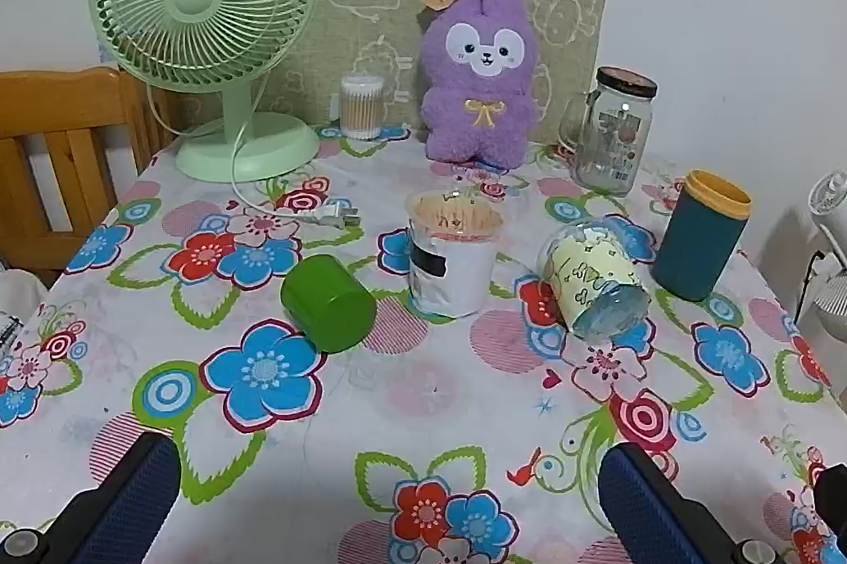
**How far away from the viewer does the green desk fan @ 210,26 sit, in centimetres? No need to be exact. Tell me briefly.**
The depth is 38 centimetres.

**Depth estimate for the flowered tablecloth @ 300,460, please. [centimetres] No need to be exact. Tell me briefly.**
About 28 centimetres from the camera.

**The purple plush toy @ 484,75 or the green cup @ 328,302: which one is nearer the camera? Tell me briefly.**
the green cup

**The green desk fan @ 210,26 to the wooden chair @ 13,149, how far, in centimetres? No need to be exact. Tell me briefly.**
Roughly 51 centimetres in a straight line.

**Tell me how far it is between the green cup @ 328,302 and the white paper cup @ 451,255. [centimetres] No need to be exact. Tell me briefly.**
They're about 9 centimetres apart.

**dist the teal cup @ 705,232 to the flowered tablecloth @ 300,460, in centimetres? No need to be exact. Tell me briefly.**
About 36 centimetres apart.

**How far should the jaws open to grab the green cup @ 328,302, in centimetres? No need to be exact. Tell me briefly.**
7 centimetres or so.

